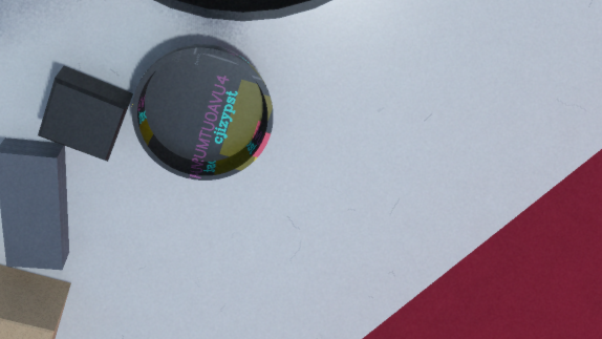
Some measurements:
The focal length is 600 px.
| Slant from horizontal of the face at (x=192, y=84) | 0° |
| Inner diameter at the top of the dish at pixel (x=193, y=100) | 55 millimetres |
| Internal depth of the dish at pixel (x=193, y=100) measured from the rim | 11 millimetres |
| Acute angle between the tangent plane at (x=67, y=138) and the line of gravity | 89° |
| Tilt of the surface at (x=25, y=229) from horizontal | 0° |
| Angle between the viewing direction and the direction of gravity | 28° |
